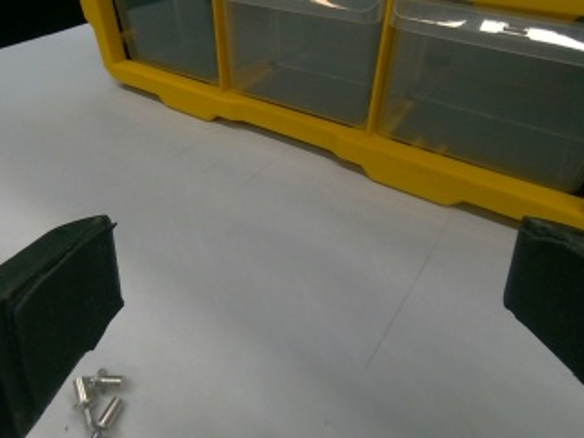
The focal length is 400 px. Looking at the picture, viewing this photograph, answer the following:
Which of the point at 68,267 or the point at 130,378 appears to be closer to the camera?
the point at 68,267

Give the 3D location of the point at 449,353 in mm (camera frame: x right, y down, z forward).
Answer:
(67, 57, 171)

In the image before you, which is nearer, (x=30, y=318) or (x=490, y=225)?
(x=30, y=318)

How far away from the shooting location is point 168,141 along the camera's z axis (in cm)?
29.6

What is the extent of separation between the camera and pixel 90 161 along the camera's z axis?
27.5 centimetres

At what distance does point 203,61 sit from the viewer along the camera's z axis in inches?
11.81

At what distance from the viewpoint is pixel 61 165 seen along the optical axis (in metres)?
0.270

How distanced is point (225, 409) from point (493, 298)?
5.30 inches

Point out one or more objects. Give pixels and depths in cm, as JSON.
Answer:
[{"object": "screws", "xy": [110, 413], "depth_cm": 14.5}]

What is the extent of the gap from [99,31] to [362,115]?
0.807ft

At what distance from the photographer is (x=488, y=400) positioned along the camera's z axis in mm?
156

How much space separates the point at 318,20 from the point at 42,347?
0.224m

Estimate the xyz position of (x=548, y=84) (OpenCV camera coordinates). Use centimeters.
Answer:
(12.0, -6.3, 18.9)

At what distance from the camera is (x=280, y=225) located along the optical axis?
23.0 centimetres

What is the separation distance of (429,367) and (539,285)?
0.316 feet

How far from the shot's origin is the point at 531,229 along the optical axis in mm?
85

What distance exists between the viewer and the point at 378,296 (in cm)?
19.3

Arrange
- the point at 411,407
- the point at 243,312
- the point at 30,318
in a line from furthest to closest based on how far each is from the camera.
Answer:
the point at 243,312, the point at 411,407, the point at 30,318
